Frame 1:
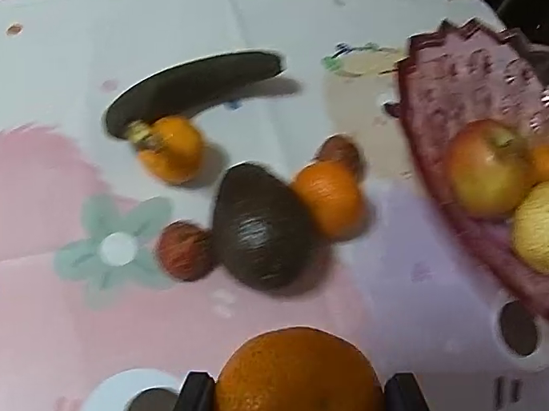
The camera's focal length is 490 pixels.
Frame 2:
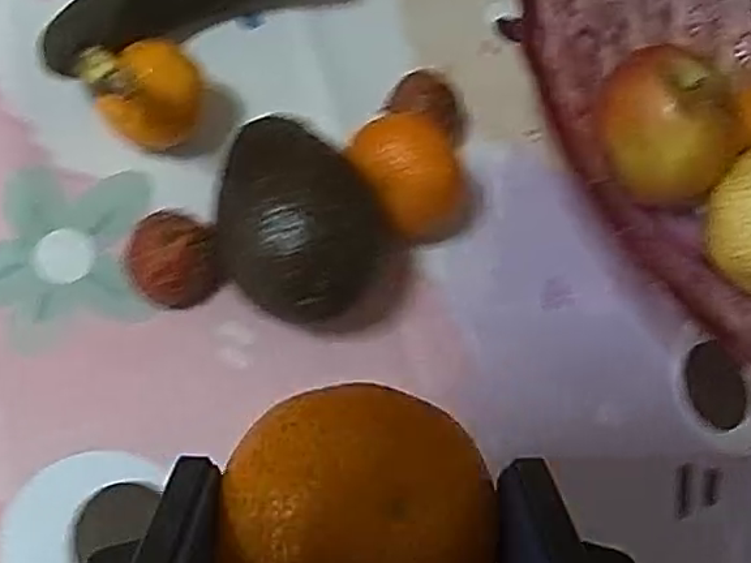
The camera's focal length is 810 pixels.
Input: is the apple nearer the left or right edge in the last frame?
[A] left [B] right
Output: B
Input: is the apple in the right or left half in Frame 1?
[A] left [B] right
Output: B
